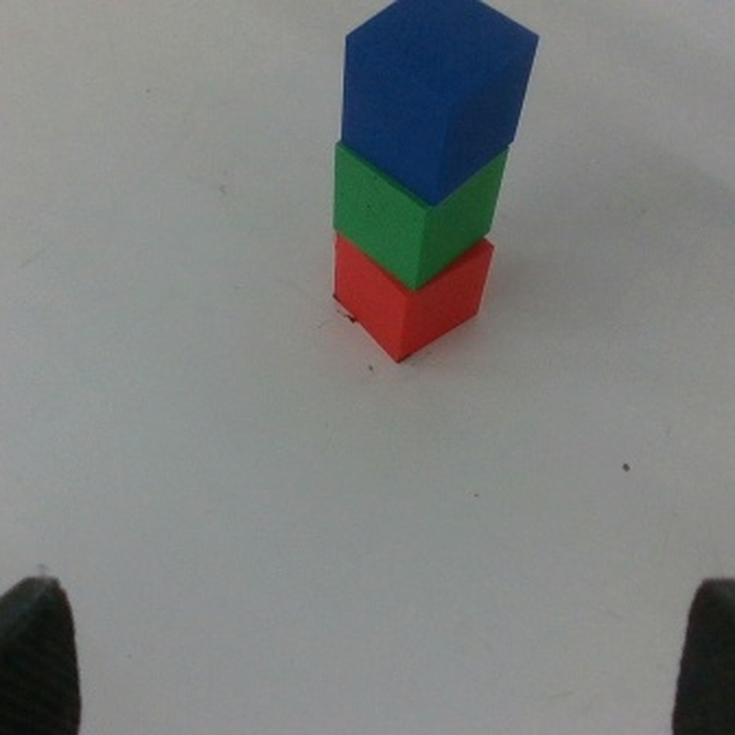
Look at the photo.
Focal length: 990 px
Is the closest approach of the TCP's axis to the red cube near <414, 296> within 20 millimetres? No
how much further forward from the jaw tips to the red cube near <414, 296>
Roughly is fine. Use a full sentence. The axial distance from the jaws to the red cube near <414, 296> is 31 centimetres.
